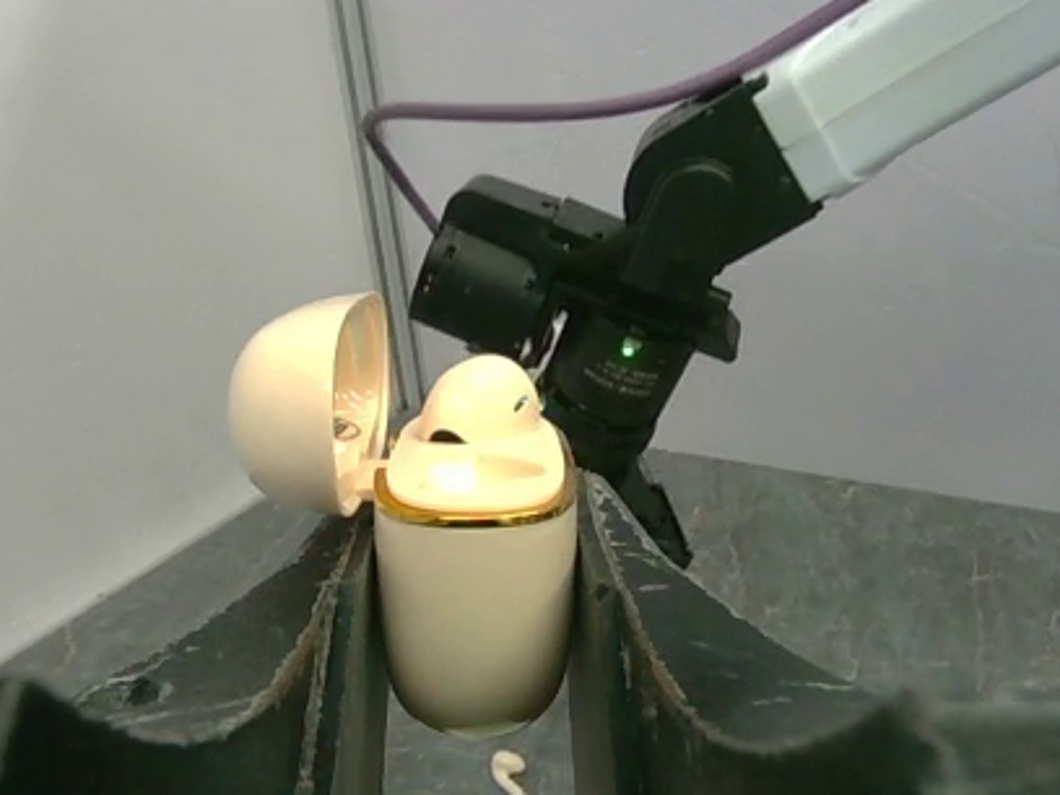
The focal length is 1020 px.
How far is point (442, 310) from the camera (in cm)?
42.4
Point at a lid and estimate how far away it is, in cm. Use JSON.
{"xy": [310, 380], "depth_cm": 10.4}
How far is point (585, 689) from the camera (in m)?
0.107
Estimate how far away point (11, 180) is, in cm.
73.2
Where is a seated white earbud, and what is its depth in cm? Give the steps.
Pixel: (484, 401)
Opposite edges: (425, 408), (536, 391)
Apparent size = √((536 − 425)² + (408 − 391)²) = 112 px
Real size ≈ 1.4 cm
Depth = focal length × real size ÷ apparent size = 1020 × 1.4 ÷ 112 = 12.8 cm
